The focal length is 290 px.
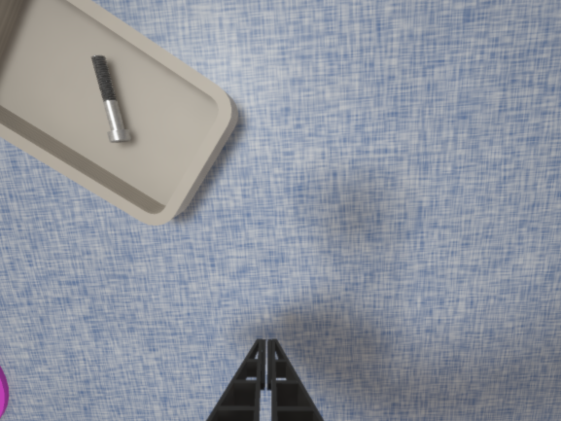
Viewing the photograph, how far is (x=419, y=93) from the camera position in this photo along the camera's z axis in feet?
0.597

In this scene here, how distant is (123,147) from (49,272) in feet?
0.365

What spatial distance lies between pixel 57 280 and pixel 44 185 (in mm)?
70

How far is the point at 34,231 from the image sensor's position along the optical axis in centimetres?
20.2

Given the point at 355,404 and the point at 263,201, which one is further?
the point at 355,404

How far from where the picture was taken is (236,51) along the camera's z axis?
0.578ft

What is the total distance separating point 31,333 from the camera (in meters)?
0.221

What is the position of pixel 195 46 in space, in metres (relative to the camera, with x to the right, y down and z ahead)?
(-0.051, -0.099, 0.176)

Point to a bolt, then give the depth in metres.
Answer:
[110,101], 0.171 metres

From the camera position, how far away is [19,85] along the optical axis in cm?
17.8

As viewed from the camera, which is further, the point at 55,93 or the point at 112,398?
the point at 112,398

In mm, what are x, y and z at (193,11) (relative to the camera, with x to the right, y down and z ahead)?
(-51, -118, 171)

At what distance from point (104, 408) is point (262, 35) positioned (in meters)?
0.302

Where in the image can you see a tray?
(61, 96)

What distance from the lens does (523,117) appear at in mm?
185

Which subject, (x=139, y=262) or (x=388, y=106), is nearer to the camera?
(x=388, y=106)

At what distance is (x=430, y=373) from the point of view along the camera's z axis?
22.8 centimetres

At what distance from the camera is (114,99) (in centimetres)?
17.3

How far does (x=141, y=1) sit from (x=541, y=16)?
23.2 cm
